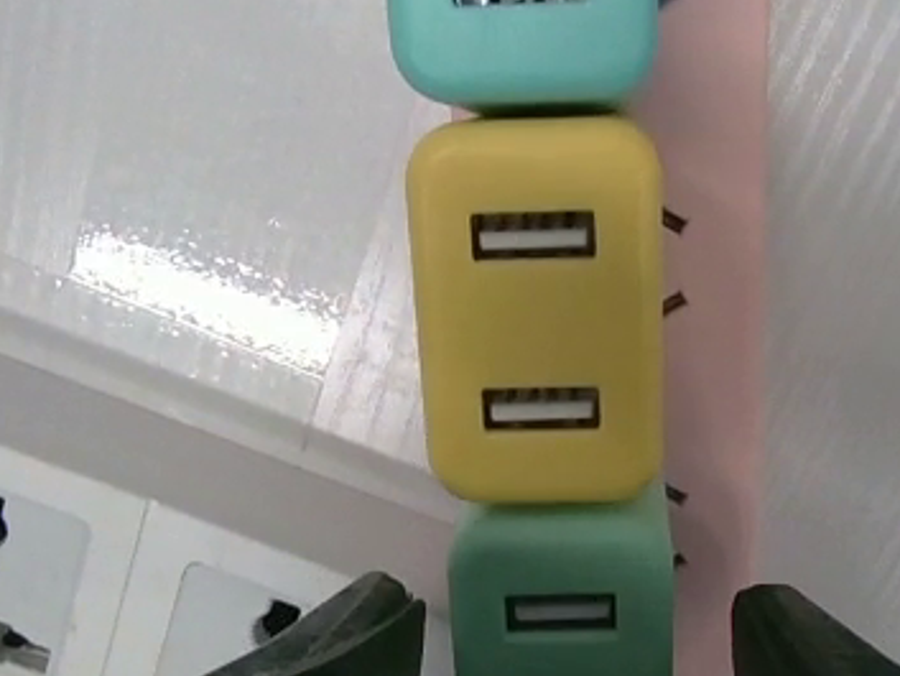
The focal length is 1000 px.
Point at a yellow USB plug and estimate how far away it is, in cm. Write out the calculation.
Pixel: (536, 251)
Opposite edges: (535, 118), (535, 501)
Span in pixels = 501 - 118 = 383 px
Actual span ≈ 3.9 cm
Distance from the camera = focal length · actual span / span in pixels = 1000 · 3.9 / 383 = 10.2 cm
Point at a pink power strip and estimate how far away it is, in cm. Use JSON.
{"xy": [702, 108], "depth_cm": 13.6}
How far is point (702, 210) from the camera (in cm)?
14.1
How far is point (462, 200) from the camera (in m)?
0.10
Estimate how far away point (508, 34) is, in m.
0.09
